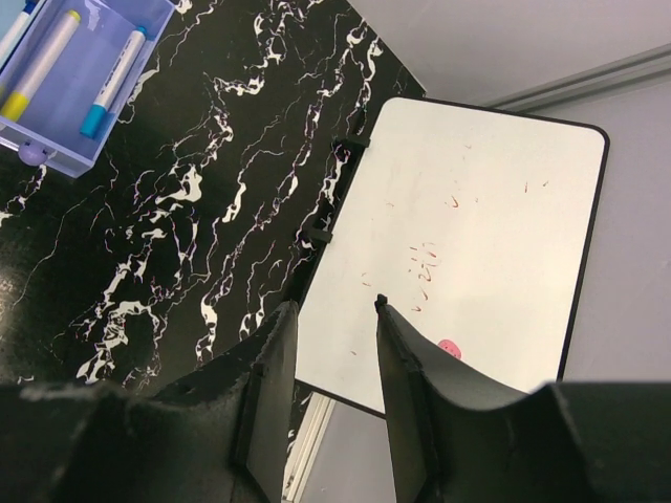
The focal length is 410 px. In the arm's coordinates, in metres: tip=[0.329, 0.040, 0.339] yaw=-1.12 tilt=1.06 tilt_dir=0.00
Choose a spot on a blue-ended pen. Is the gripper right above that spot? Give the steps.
Blue-ended pen: pixel (24, 20)
Going straight down, the gripper lands at: (134, 284)
Offset right in the image ≈ -0.091 m
Offset up in the image ≈ 0.227 m
Image right, in the arm's axes = (cos(yaw), sin(yaw)) = (cos(-1.12), sin(-1.12)) = (0.436, -0.900)
Image up, in the arm's axes = (-sin(yaw), cos(yaw)) = (0.900, 0.436)
Move = offset right × image right + offset up × image up = -0.091 × (0.436, -0.900) + 0.227 × (0.900, 0.436) = (0.165, 0.181) m
Goal = tip + move = (0.329, 0.040) + (0.165, 0.181) = (0.494, 0.221) m
Distance to move = √(0.165² + 0.181²) = 0.245 m
Lined up (within 0.02 m)? 0.245 ≥ 0.02, so no
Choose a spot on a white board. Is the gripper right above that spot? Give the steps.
White board: pixel (472, 199)
Going straight down, the gripper lands at: (134, 284)
Offset right in the image ≈ 0.352 m
Offset up in the image ≈ 0.101 m
Image right, in the arm's axes = (cos(yaw), sin(yaw)) = (cos(-1.12), sin(-1.12)) = (0.436, -0.900)
Image up, in the arm's axes = (-sin(yaw), cos(yaw)) = (0.900, 0.436)
Move = offset right × image right + offset up × image up = 0.352 × (0.436, -0.900) + 0.101 × (0.900, 0.436) = (0.244, -0.273) m
Goal = tip + move = (0.329, 0.040) + (0.244, -0.273) = (0.573, -0.233) m
Distance to move = √(0.244² + (-0.273)²) = 0.366 m
Lined up (within 0.02 m)? 0.366 ≥ 0.02, so no
